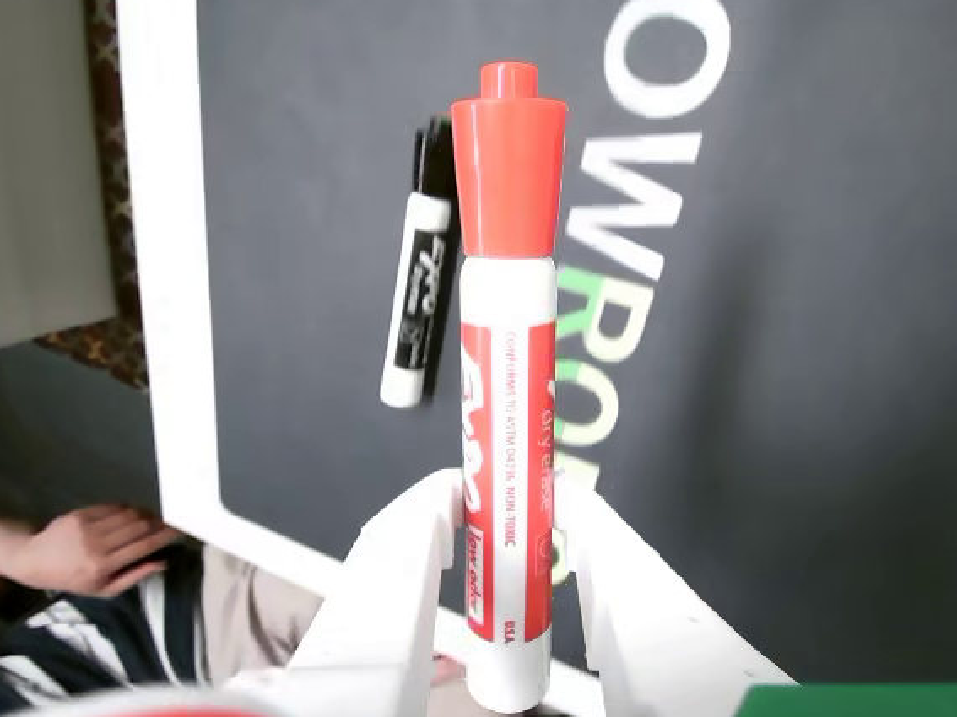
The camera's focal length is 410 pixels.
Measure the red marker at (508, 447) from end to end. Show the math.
True span ≈ 16.2 cm
Endpoints: (508, 63), (508, 711)
Span in the image = 711 − 63 = 648 px
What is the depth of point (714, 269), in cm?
17.9
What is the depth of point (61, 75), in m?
0.305
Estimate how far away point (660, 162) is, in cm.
17.3
